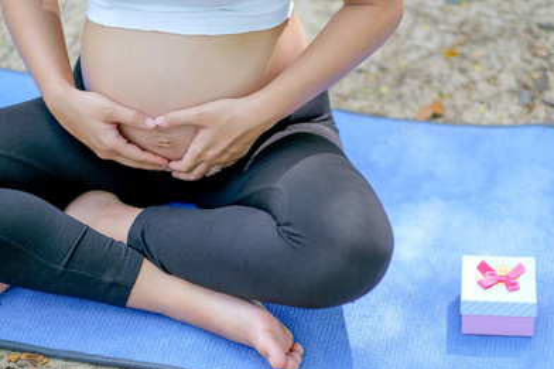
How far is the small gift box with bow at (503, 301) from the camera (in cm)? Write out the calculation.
Opposite edges: (498, 256), (498, 335)
Actual size: about 10.2 cm
Apparent size = 335 - 256 = 79 px
Focal length: about 1420 px
Depth = focal length * actual size / apparent size = 1420 * 10.2 / 79 = 183.3 cm
